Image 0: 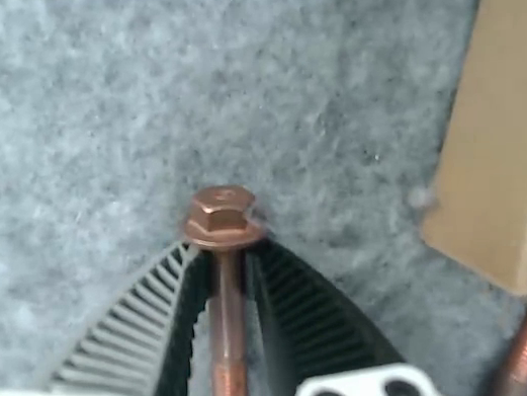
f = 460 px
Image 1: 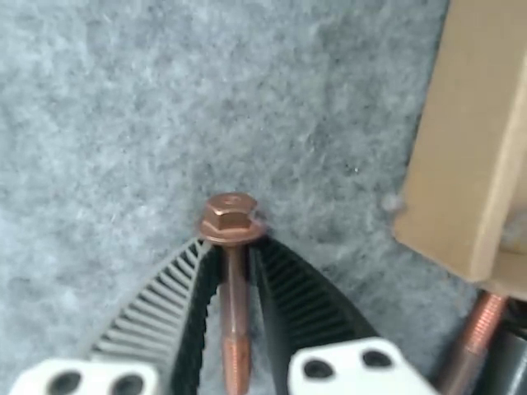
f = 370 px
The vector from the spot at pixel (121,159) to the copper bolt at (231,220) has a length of 4 cm.
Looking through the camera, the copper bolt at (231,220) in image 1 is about 11 cm away.
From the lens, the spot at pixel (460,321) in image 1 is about 13 cm away.
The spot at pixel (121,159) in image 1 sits 11 cm from the camera.
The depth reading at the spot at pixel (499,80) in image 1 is 8 cm.
